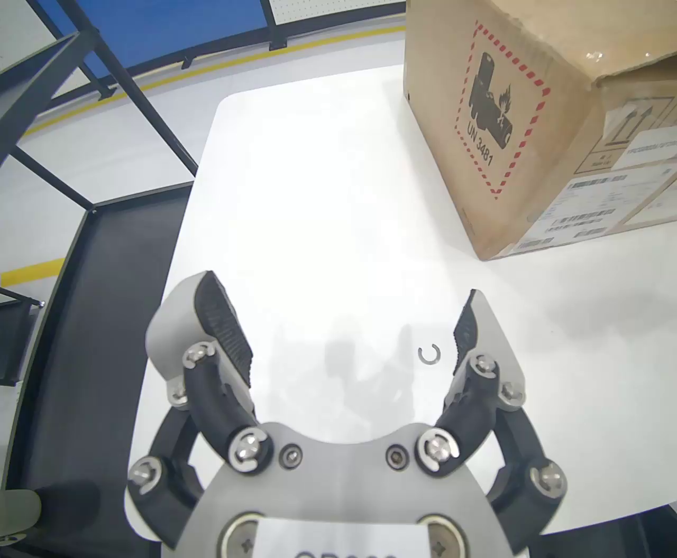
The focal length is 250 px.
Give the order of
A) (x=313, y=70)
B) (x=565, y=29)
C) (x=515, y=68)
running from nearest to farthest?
(x=565, y=29), (x=515, y=68), (x=313, y=70)

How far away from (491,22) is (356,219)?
0.617ft

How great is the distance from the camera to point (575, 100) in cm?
11.1

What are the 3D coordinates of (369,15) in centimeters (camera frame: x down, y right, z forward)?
(-192.6, 17.1, 172.1)

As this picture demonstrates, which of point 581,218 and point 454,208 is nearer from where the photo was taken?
point 581,218

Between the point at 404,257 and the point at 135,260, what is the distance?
0.655 m

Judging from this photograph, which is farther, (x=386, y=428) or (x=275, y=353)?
(x=275, y=353)

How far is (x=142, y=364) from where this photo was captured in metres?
0.478

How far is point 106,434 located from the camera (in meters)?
0.429

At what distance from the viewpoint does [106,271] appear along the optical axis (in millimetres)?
590

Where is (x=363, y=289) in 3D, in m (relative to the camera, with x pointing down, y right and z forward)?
(0.010, 0.018, 0.248)

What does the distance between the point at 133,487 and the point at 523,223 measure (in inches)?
10.05

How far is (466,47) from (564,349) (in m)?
0.254

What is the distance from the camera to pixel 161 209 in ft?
2.102

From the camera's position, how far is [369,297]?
244 millimetres

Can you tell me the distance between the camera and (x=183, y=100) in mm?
1641

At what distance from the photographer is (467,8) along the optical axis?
0.543 feet

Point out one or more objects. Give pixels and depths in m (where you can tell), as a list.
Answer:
- small metal C-shaped ring (428, 353)
- box (529, 122): 0.143 m
